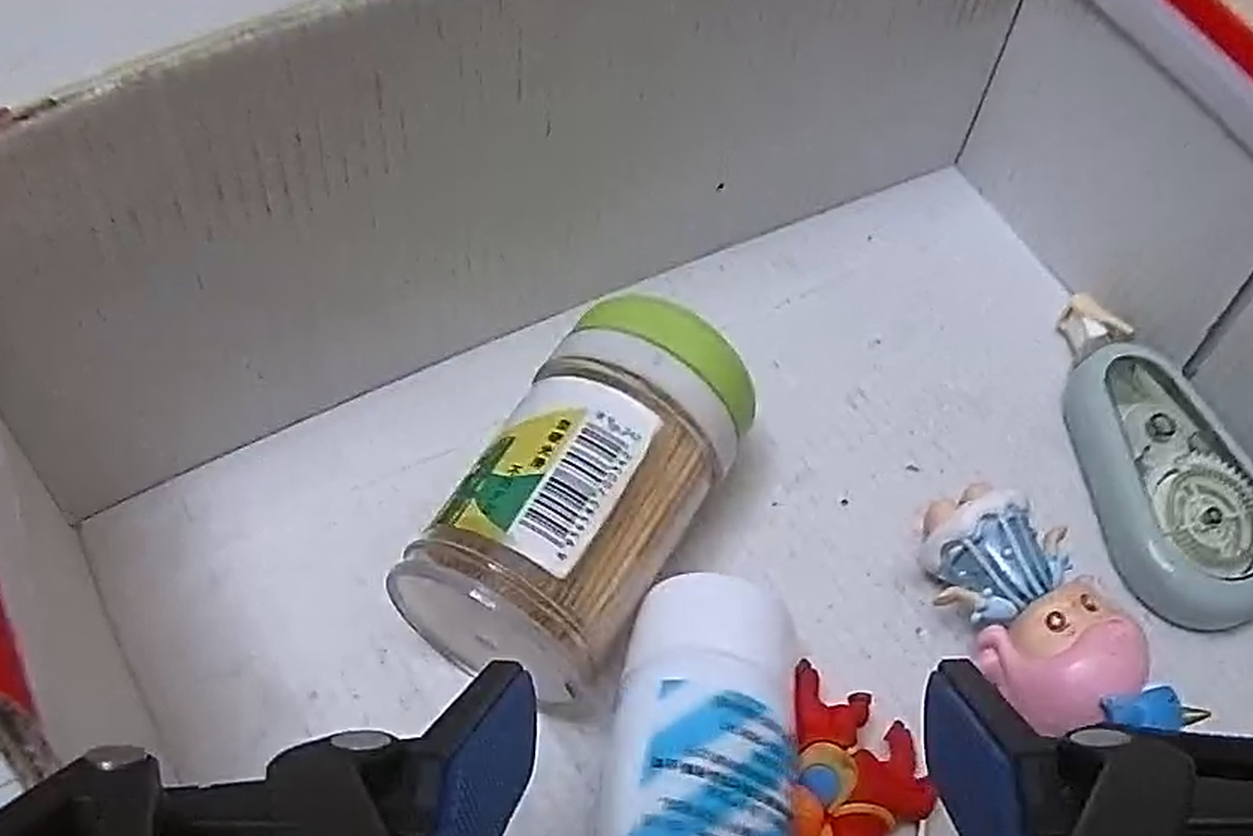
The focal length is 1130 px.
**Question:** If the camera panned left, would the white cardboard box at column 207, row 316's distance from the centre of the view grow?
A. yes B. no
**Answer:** B.

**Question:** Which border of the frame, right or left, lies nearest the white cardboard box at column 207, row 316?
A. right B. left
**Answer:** B.

